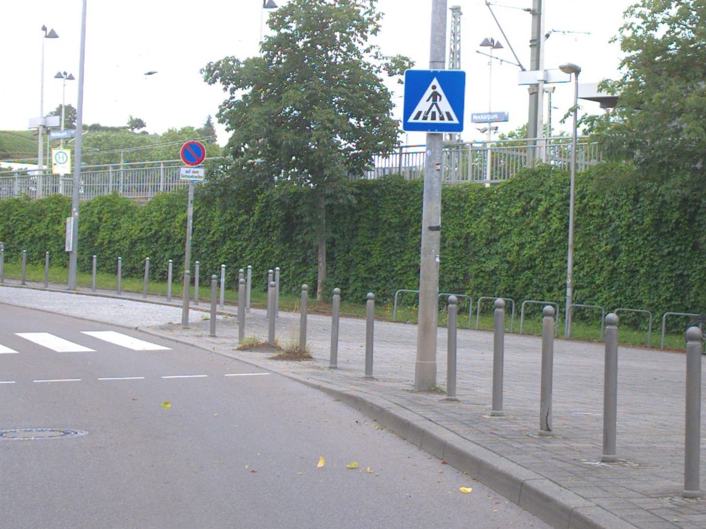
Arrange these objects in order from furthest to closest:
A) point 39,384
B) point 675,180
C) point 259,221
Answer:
1. point 259,221
2. point 675,180
3. point 39,384

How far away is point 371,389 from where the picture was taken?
54.4 ft

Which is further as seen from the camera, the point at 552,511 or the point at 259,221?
the point at 259,221

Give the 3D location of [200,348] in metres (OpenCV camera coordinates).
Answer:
(-2.03, 1.12, 22.62)

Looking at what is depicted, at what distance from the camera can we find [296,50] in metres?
45.9

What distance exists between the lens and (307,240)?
4810 centimetres

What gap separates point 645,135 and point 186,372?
19.2 metres

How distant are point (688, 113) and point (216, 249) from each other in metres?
17.0

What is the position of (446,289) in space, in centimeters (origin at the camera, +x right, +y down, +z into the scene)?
(244, 65, 4444)

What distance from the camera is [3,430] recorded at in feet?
45.0

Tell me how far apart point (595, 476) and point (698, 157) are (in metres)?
26.5

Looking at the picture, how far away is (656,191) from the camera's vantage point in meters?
40.7

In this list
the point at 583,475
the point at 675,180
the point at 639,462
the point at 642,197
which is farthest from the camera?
the point at 642,197

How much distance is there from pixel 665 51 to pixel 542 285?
856 cm

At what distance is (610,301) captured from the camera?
41.2 m

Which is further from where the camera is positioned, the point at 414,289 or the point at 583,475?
the point at 414,289

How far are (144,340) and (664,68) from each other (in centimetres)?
1610

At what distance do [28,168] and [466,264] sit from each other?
18.1 metres

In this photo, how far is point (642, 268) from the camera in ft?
133

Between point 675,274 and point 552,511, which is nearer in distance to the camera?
point 552,511

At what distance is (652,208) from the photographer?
40.5m

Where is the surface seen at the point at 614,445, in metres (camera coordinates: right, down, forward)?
(1.81, 1.25, 11.83)

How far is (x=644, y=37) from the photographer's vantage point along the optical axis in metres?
38.0
